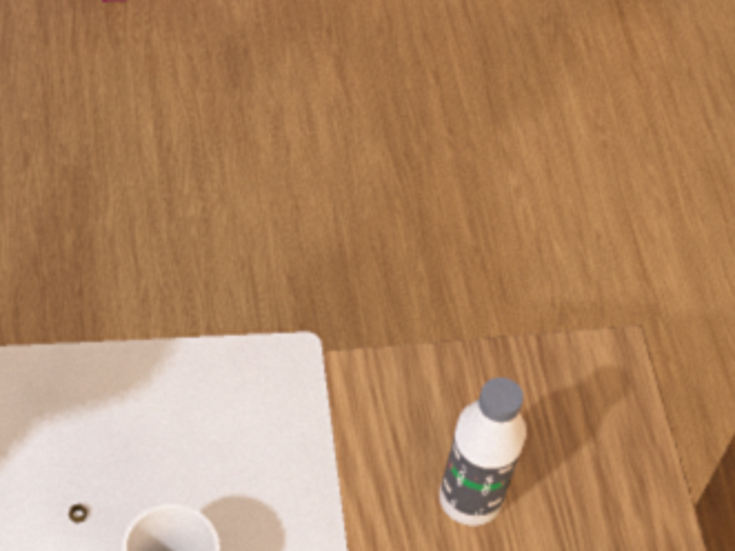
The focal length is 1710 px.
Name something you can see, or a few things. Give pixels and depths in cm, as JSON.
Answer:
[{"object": "bottle", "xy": [485, 454], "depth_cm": 123.2}]

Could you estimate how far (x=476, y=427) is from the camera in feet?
4.024

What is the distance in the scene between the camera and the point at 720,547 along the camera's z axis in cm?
170.5

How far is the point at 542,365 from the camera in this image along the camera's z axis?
1.410 meters

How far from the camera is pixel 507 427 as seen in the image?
4.004ft

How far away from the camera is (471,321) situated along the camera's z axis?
2539 mm

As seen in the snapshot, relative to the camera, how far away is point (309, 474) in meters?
1.328

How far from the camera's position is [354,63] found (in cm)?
282.1

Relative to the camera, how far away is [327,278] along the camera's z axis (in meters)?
2.560
